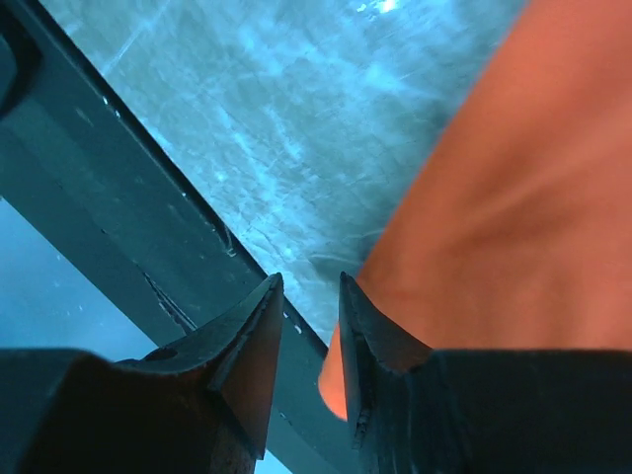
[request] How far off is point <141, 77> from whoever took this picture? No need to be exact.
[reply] Approximately 6 inches
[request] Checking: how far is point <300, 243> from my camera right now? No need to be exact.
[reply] Approximately 6 inches
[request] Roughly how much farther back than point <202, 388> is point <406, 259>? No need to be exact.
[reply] Approximately 4 inches
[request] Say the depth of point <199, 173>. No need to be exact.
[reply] Approximately 6 inches
